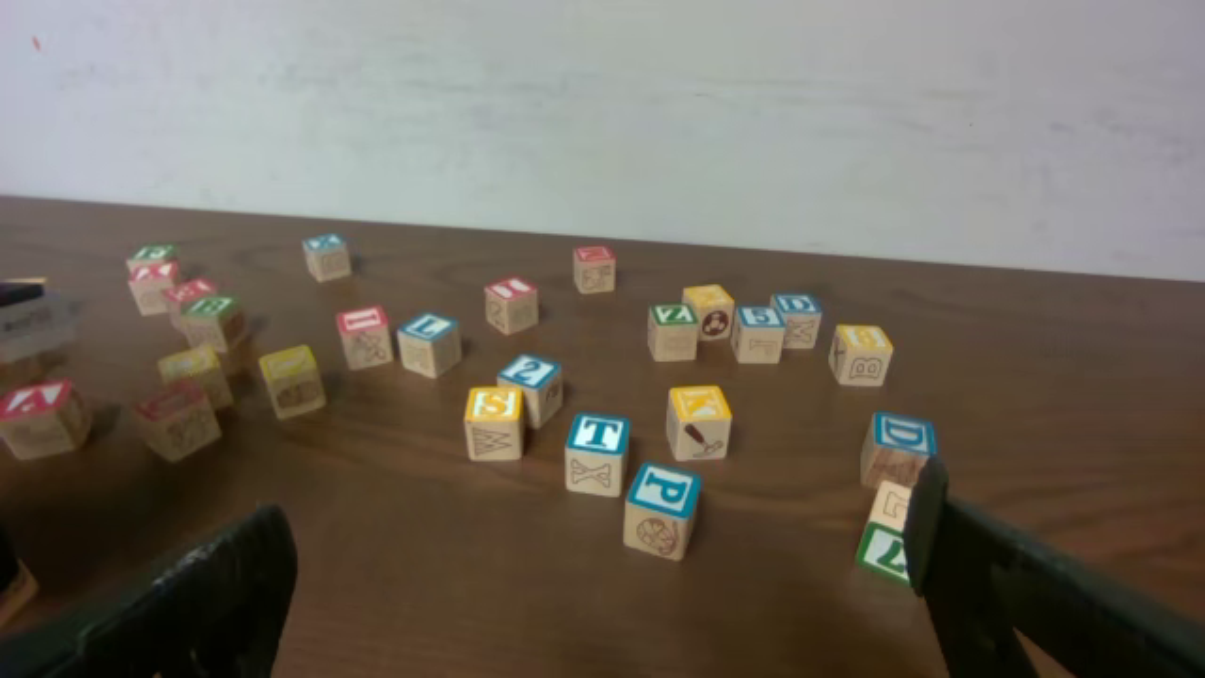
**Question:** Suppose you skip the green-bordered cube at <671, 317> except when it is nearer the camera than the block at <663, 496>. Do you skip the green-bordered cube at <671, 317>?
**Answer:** yes

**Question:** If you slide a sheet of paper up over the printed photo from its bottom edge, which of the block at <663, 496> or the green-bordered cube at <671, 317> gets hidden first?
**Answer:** the block

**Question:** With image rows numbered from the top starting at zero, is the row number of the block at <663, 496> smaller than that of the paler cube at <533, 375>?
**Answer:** no

